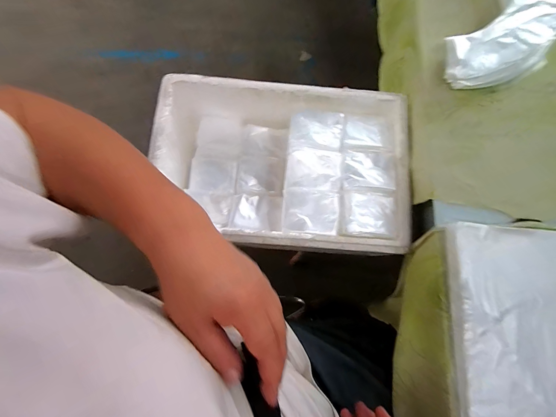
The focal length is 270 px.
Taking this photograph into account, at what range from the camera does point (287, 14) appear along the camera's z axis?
122.5 centimetres

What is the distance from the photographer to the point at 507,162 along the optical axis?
14.62 inches

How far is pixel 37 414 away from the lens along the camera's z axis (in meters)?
0.121

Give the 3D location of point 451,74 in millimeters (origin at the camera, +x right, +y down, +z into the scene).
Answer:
(249, -193, 383)

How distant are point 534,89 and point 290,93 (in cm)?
36.4

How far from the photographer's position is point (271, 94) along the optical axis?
1.463 ft

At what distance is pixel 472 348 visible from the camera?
11.71 inches

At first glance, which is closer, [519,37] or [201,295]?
[201,295]

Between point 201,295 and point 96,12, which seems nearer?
point 201,295

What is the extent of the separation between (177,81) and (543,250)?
0.553m

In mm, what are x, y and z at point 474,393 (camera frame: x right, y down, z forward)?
(215, 202, 291)

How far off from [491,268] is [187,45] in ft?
4.596

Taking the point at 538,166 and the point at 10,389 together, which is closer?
the point at 10,389

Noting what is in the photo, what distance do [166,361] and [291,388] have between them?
0.177 meters

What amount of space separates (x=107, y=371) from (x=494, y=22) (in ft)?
1.919

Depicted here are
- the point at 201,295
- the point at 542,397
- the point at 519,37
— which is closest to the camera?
the point at 201,295

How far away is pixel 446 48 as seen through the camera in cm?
39.7

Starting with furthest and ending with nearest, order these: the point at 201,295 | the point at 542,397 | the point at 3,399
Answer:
1. the point at 542,397
2. the point at 201,295
3. the point at 3,399

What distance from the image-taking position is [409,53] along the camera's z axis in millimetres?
461

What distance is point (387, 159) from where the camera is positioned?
1.419 feet

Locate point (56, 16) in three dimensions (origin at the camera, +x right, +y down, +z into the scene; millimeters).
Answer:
(-1033, -894, 1239)

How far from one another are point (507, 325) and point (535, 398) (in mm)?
76

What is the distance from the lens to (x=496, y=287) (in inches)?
12.33
